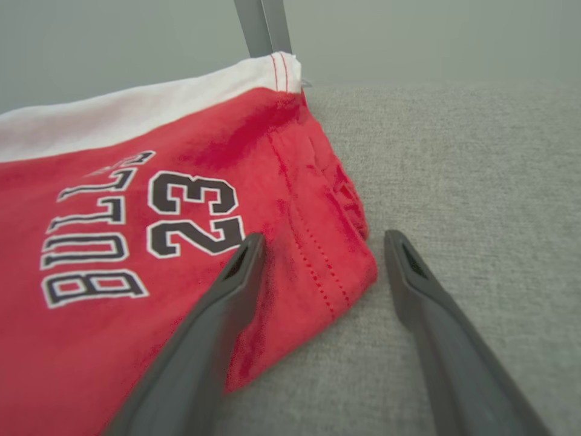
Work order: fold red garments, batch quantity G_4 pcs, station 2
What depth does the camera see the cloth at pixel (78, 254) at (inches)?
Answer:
approximately 3.8 in
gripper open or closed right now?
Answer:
It's open, with a gap between the two fingers.
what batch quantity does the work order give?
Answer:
G_4 pcs
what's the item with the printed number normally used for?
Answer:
wearing as clothing
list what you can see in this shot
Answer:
A red and white garment with black and white lettering, a grey textured surface, and two dark gripper fingers.
